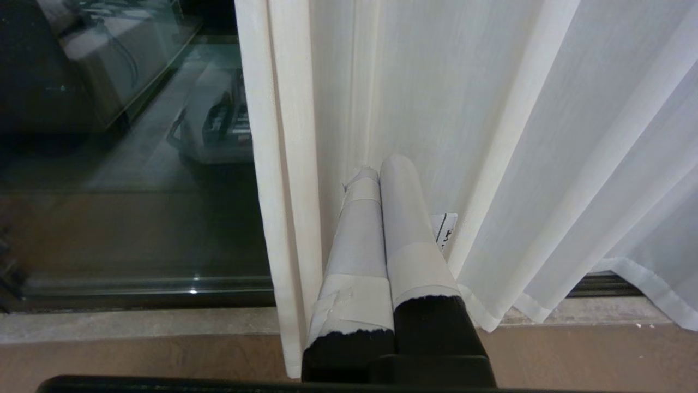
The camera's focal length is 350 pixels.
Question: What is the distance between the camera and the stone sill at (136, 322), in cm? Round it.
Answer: The camera is 100 cm from the stone sill at (136, 322).

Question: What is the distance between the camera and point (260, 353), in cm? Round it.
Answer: The camera is 94 cm from point (260, 353).

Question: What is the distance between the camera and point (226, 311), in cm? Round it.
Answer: The camera is 102 cm from point (226, 311).

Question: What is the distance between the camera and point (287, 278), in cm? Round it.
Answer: The camera is 57 cm from point (287, 278).

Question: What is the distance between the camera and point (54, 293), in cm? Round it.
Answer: The camera is 100 cm from point (54, 293).

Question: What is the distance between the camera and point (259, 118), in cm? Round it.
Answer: The camera is 39 cm from point (259, 118).

